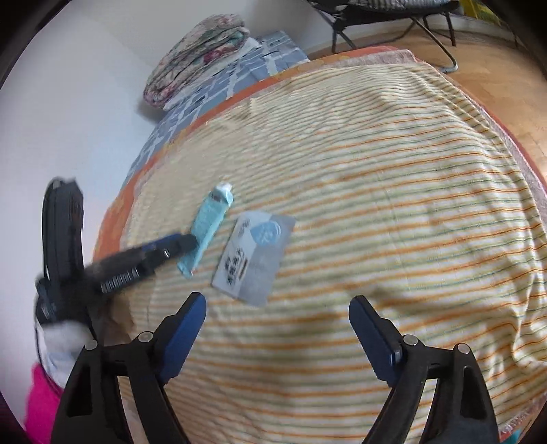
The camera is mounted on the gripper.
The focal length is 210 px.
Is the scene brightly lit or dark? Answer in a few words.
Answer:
Fairly brightly lit.
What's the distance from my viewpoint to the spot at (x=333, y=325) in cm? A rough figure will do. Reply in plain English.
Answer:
The distance from the camera to the spot at (x=333, y=325) is 13cm.
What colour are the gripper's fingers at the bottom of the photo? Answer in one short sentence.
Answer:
The gripper's fingers are black.
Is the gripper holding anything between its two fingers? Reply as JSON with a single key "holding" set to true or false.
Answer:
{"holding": false}
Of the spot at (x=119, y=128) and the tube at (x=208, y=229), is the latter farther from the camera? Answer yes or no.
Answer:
no
